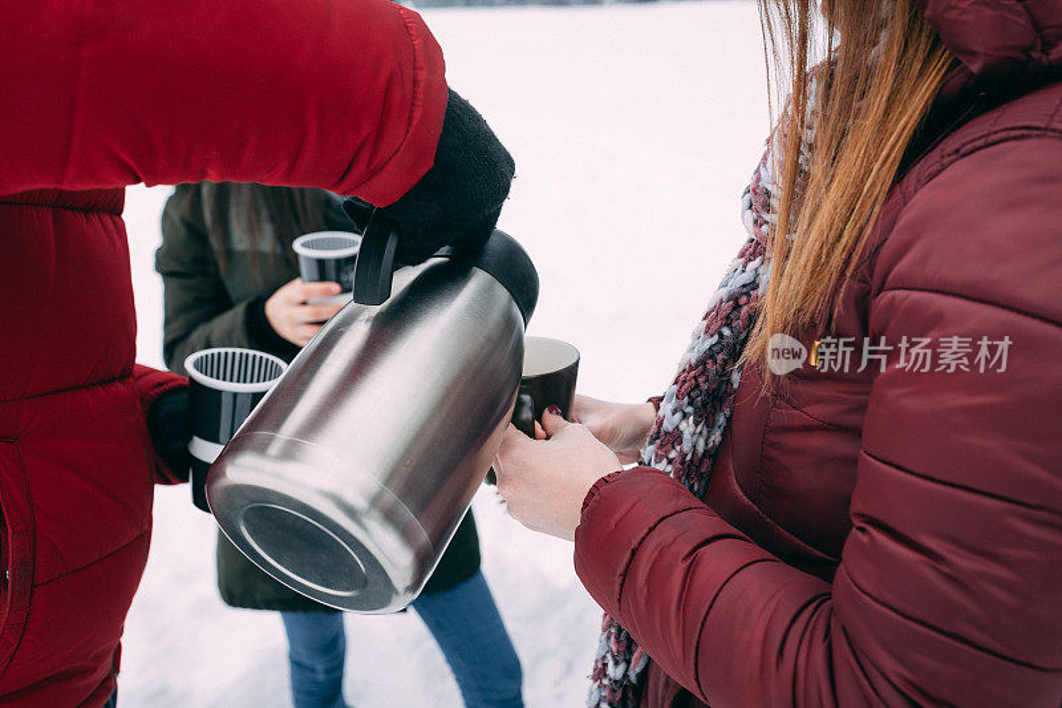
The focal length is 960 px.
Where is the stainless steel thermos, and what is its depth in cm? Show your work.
Pixel: (382, 424)
Opposite edges: (283, 579), (502, 233)
Span in the image = √((502 - 283)² + (579 - 233)²) = 409 px
Actual span ≈ 24.2 cm
Depth = focal length · actual span / span in the image = 960 · 24.2 / 409 = 56.8 cm
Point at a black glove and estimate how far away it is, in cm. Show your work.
Pixel: (450, 189)
Opposite edges: (398, 259), (493, 133)
Span in the image = √((493 - 398)² + (259 - 133)²) = 158 px
Actual span ≈ 9.1 cm
Depth = focal length · actual span / span in the image = 960 · 9.1 / 158 = 55.3 cm
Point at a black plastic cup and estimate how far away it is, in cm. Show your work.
Pixel: (223, 403)
Opposite edges: (191, 500), (244, 350)
Span in the image = √((244 - 191)² + (500 - 350)²) = 159 px
Actual span ≈ 11.5 cm
Depth = focal length · actual span / span in the image = 960 · 11.5 / 159 = 69.4 cm
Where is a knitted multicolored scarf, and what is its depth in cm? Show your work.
Pixel: (698, 408)
Opposite edges: (603, 707), (782, 121)
Span in the image = √((782 - 603)² + (707 - 121)²) = 613 px
Actual span ≈ 45.6 cm
Depth = focal length · actual span / span in the image = 960 · 45.6 / 613 = 71.4 cm
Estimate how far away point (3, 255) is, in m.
0.562
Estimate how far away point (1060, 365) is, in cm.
42.1
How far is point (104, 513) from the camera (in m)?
0.625
